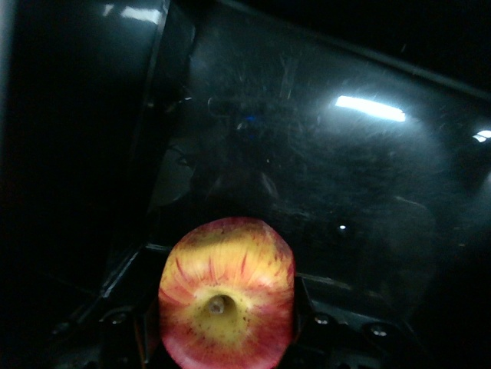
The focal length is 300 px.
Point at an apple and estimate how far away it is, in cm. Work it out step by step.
Location: (225, 291)
Edges: (159, 293), (293, 293)
Size in pixels = 293 - 159 = 134 px
Actual size ~ 5.7 cm
Depth = focal length * actual size / size in pixels = 300 * 5.7 / 134 = 12.8 cm
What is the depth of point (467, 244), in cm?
19.7
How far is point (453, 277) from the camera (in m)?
0.204
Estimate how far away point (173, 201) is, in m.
0.200
